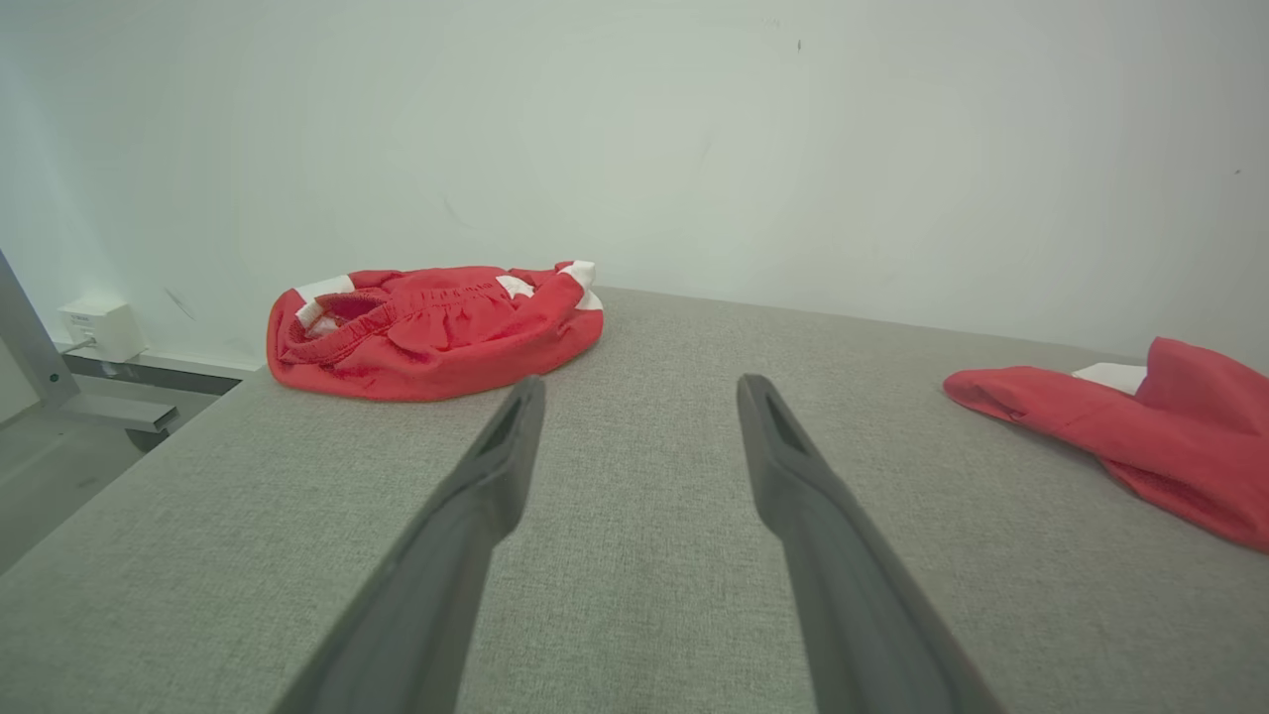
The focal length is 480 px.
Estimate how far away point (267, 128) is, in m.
0.589
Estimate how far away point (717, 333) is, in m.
0.407
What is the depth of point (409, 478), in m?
0.251
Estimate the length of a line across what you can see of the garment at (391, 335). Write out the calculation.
Real span ≈ 24.4 cm
Edges: (266, 341), (602, 326)
Span in the image = √((602 − 266)² + (341 − 326)²) = 336 px
